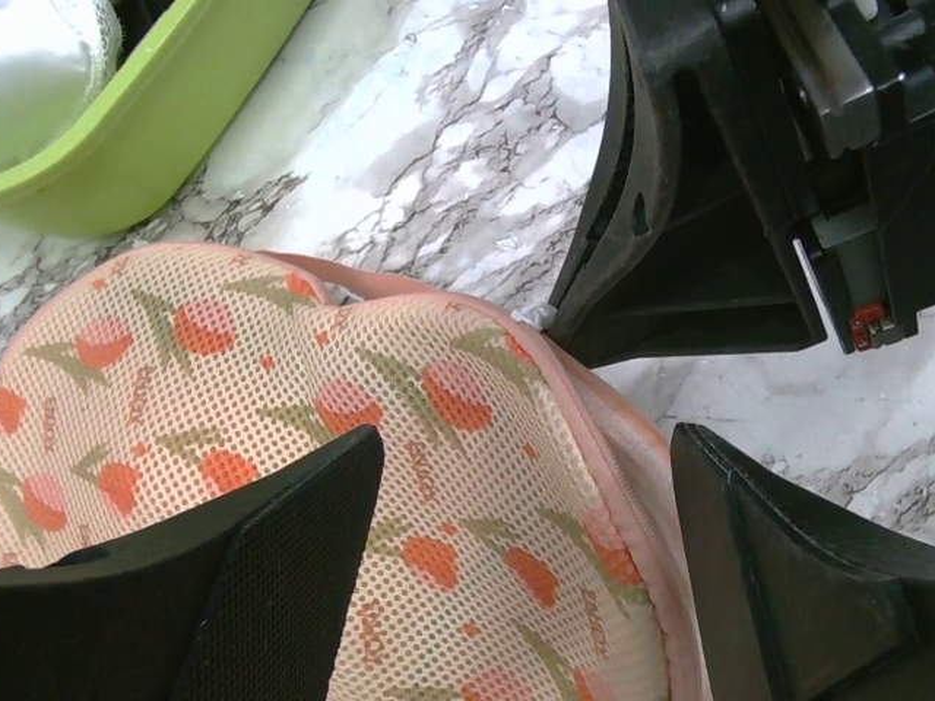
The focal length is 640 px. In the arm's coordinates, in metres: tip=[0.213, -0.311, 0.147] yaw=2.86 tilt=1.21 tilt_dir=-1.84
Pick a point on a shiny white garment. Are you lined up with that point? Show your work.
Shiny white garment: pixel (24, 51)
Going straight down, the gripper lands at: (538, 470)
Gap right in the picture ≈ -0.237 m
Gap up in the picture ≈ 0.197 m
Picture right, in the arm's axes = (cos(yaw), sin(yaw)) = (cos(2.86), sin(2.86)) = (-0.961, 0.278)
Picture up, in the arm's axes = (-sin(yaw), cos(yaw)) = (-0.278, -0.961)
Move = gap right · picture right + gap up · picture up = -0.237 · (-0.961, 0.278) + 0.197 · (-0.278, -0.961) = (0.173, -0.255) m
Goal = tip + move = (0.213, -0.311) + (0.173, -0.255) = (0.386, -0.566) m
Distance to move = √(0.173² + (-0.255)²) = 0.308 m
Lined up (within 0.02 m)? 0.308 ≥ 0.02, so no
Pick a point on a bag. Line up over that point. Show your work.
Bag: pixel (192, 368)
Going straight down, the gripper lands at: (538, 470)
Gap right in the picture ≈ -0.132 m
Gap up in the picture ≈ 0.044 m
Picture right, in the arm's axes = (cos(yaw), sin(yaw)) = (cos(2.86), sin(2.86)) = (-0.961, 0.278)
Picture up, in the arm's axes = (-sin(yaw), cos(yaw)) = (-0.278, -0.961)
Move = gap right · picture right + gap up · picture up = -0.132 · (-0.961, 0.278) + 0.044 · (-0.278, -0.961) = (0.115, -0.079) m
Goal = tip + move = (0.213, -0.311) + (0.115, -0.079) = (0.328, -0.390) m
Distance to move = √(0.115² + (-0.079)²) = 0.140 m
Already lined up (within 0.02 m)? 0.140 ≥ 0.02, so no
